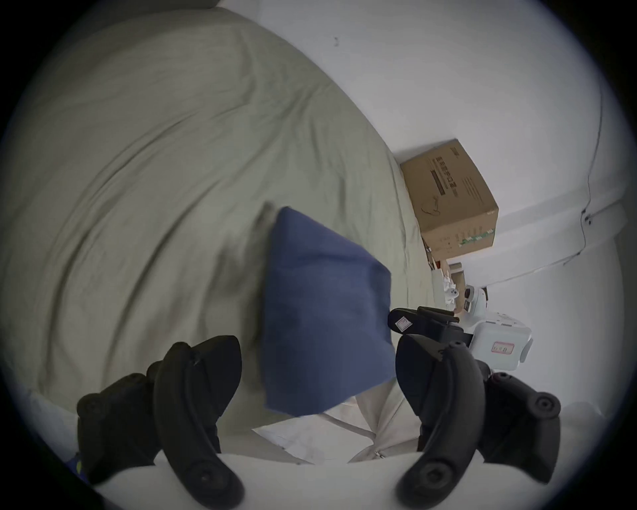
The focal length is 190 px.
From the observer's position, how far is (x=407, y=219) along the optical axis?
0.73 m

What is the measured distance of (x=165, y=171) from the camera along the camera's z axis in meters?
0.11

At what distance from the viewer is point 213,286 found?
128 millimetres

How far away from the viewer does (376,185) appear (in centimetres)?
50.7

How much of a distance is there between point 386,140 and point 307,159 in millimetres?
1070

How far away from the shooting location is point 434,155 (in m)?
1.02

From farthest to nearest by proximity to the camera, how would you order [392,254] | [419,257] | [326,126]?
[419,257]
[392,254]
[326,126]

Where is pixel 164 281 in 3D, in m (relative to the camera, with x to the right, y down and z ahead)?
(-0.104, 0.017, 0.099)

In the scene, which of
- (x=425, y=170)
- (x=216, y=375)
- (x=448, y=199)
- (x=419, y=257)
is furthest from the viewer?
(x=425, y=170)

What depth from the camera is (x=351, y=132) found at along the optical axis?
1.652 feet

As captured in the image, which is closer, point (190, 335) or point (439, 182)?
point (190, 335)

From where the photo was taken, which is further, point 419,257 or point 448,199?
point 448,199

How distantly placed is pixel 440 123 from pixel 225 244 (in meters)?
1.37

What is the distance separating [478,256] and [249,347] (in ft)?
11.48

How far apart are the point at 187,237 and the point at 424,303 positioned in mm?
752

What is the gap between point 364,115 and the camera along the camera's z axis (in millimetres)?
873

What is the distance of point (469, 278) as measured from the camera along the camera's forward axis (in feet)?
8.24

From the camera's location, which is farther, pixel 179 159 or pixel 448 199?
pixel 448 199

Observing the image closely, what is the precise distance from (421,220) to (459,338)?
952mm

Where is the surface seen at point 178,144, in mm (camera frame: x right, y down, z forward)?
(-128, -101, 120)

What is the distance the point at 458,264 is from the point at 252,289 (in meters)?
3.21

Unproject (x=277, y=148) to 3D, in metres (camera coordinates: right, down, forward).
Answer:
(-0.055, -0.142, 0.222)

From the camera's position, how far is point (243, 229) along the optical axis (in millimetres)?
160
